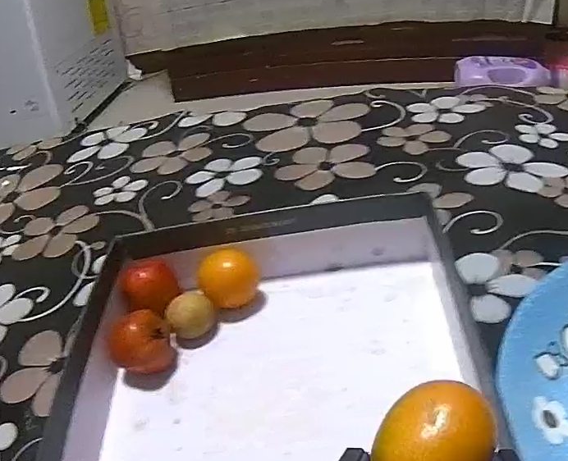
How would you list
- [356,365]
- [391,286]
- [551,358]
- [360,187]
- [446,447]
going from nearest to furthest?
[446,447]
[551,358]
[356,365]
[391,286]
[360,187]

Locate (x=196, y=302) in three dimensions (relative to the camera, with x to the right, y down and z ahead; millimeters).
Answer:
(-44, 34, 304)

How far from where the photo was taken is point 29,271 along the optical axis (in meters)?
0.406

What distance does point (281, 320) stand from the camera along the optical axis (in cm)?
31.1

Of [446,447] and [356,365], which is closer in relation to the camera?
[446,447]

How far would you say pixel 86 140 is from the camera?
58.5 cm

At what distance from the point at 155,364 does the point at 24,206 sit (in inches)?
11.06

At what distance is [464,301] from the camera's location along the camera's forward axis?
243 mm

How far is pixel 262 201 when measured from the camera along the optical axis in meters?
0.424

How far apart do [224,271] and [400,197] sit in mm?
98

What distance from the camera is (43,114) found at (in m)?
1.780

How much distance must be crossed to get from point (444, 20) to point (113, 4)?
1.193 m

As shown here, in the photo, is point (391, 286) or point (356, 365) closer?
point (356, 365)

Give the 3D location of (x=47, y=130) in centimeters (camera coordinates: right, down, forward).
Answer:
(-74.8, -32.6, 180.6)

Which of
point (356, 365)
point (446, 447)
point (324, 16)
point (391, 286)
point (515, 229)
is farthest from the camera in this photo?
point (324, 16)

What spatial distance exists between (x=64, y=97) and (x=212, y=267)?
1.714m

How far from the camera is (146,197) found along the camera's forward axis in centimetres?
46.0

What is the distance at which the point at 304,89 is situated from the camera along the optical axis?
6.104 feet

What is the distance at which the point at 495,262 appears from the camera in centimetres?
32.2

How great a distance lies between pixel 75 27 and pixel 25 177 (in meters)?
1.510

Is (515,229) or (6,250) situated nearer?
(515,229)

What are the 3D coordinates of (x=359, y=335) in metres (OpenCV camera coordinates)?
(0.036, 0.051, 0.292)

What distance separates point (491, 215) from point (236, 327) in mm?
168
